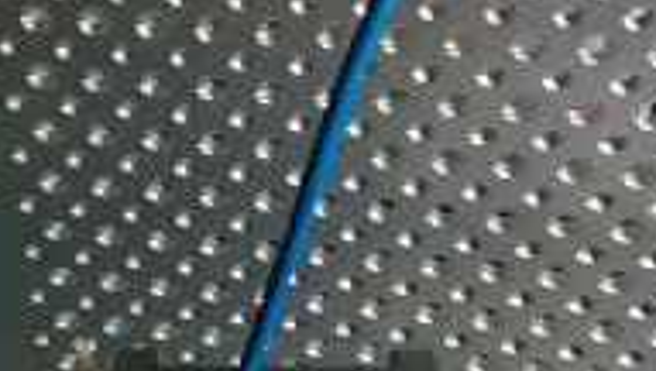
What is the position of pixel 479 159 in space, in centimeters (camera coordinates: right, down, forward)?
(4.9, -0.8, 34.5)

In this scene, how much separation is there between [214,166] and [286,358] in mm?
83

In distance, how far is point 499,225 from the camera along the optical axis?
0.36 meters

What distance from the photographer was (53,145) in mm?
363

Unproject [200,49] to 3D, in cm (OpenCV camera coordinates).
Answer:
(-4.2, -4.4, 34.1)

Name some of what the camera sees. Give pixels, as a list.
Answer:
- blue cable (352, 101)

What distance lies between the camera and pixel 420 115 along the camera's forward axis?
13.42 inches

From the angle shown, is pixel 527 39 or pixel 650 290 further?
pixel 650 290

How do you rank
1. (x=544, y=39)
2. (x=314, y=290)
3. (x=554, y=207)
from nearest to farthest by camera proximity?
(x=544, y=39)
(x=554, y=207)
(x=314, y=290)

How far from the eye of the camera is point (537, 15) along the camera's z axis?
32.3 centimetres

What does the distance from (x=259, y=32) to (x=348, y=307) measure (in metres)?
0.11

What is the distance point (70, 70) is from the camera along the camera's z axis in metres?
0.35

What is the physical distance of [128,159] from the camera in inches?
14.35

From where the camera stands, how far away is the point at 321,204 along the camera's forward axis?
361 millimetres

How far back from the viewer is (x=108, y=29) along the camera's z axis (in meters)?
0.34

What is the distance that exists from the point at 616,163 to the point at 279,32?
0.379ft

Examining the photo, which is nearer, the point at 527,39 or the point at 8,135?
the point at 527,39

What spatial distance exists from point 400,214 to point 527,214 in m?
0.04
